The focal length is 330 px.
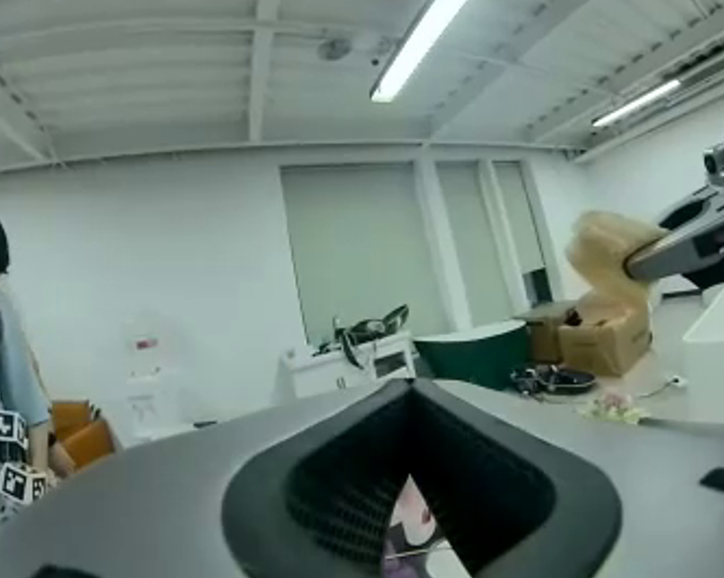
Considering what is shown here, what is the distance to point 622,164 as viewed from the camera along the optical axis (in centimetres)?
391.1

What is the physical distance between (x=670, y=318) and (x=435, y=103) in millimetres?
3757

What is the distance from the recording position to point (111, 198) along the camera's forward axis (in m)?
2.48

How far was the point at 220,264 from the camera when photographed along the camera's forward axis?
9.105ft

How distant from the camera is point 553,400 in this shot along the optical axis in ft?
7.74

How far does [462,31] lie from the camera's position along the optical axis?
183.9cm

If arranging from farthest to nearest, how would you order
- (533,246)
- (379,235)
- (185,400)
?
(533,246) > (379,235) > (185,400)

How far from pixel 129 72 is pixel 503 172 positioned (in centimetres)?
434.8

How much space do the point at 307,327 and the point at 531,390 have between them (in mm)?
2047

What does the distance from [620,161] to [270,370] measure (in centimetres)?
558.7

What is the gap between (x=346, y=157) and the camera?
3.27 meters

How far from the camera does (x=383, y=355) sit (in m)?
2.69

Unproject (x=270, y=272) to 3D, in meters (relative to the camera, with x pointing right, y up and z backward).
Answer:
(-0.816, 0.132, -2.930)

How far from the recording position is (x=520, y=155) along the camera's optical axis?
4.10m

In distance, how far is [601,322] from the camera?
246.1cm

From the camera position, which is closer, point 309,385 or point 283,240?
point 309,385

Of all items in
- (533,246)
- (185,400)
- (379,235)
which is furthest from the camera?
(533,246)

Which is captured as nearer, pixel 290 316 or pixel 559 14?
pixel 559 14

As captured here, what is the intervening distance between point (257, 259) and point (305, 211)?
0.67 m

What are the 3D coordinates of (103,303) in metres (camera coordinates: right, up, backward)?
(-2.122, -0.197, -2.423)

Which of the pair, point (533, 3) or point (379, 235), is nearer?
point (533, 3)

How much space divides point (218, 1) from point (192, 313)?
2.28 m

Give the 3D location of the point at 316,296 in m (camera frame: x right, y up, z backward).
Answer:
(-0.429, -0.076, -3.125)
